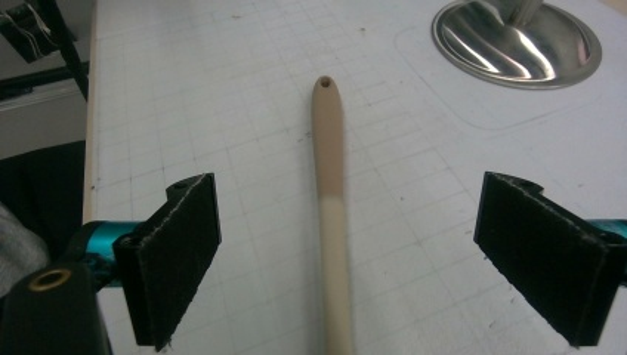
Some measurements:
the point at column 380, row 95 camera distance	26.6 cm
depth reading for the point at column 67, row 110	116.1 cm
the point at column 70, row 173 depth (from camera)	29.7 cm
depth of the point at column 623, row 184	21.0 cm
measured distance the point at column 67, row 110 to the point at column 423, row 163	137.0 cm
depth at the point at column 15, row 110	116.9 cm
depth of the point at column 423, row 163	22.6 cm
